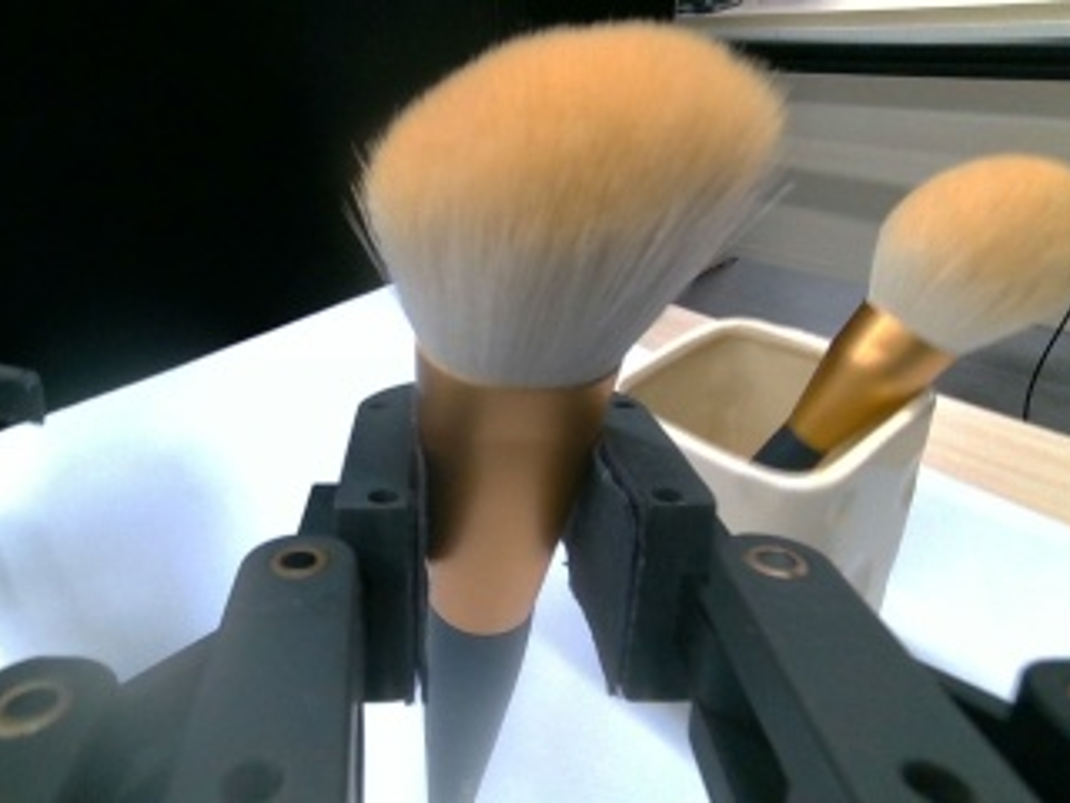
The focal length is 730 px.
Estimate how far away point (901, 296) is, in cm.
20.6
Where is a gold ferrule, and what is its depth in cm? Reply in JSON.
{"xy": [881, 366], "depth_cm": 21.5}
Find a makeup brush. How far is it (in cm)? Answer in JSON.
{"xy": [994, 235], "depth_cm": 18.7}
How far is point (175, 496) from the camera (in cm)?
41.2
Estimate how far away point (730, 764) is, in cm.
6.5
